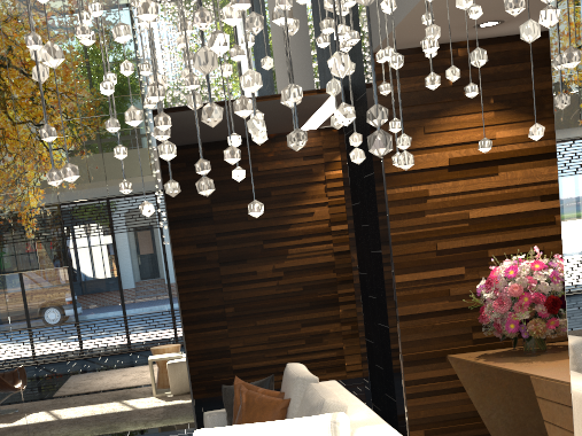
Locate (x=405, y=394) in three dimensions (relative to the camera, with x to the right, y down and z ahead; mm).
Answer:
(828, 1249, 7049)

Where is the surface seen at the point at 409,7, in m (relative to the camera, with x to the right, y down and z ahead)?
(0.65, -1.13, 5.97)

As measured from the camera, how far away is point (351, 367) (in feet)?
37.2

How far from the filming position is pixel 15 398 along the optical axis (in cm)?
809

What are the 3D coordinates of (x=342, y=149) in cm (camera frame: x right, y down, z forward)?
(43, -54, 864)

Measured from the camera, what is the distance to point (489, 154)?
7.14 meters

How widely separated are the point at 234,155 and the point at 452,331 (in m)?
5.22

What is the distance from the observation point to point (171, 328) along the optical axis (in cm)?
825

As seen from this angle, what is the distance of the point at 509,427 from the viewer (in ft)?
22.2

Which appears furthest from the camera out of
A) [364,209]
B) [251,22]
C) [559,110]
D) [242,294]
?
[242,294]

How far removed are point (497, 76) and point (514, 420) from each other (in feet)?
7.67

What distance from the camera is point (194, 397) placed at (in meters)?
11.1

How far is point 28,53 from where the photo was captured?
24.0 feet

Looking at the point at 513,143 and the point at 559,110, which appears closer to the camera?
the point at 559,110

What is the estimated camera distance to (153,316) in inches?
324

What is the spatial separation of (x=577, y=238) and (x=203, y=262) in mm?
7749

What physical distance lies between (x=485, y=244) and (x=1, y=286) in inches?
152

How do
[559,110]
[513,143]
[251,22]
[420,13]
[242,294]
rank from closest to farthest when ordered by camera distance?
[251,22]
[559,110]
[420,13]
[513,143]
[242,294]

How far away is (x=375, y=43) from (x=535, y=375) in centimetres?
257

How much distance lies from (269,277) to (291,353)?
904 millimetres

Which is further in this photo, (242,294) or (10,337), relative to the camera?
(242,294)

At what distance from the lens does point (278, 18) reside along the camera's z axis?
2.26 m

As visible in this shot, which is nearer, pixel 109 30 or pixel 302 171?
pixel 109 30
